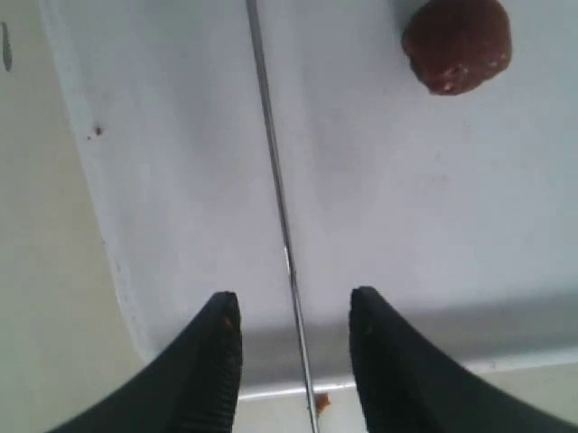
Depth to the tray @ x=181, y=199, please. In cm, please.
It's roughly 13.9 cm from the lens.
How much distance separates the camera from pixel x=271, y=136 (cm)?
Its depth is about 13.4 cm.
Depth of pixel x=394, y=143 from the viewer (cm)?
Depth: 13.4 cm.
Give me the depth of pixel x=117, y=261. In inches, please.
It's 5.7 in away.
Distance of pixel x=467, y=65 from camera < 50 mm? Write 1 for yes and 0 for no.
0
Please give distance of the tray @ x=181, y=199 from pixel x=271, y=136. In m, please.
Close to 0.034 m.
